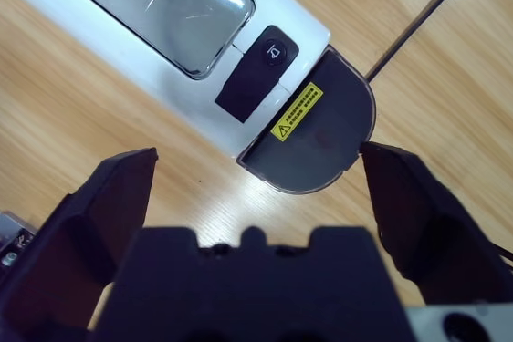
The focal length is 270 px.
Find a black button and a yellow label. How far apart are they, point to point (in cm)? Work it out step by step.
Black button: pixel (275, 50), depth ≈ 13.6 cm
Yellow label: pixel (297, 111), depth ≈ 19.4 cm
Offset in the image plane ≈ 2.8 cm
Depth offset = 19.4 - 13.6 = 5.8 cm
Straight-line distance = √(offset in the image plane² + depth offset²) = √(2.8² + 5.8²) = 6.4 cm
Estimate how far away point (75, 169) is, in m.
0.361
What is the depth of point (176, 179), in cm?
36.9
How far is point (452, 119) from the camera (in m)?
0.370
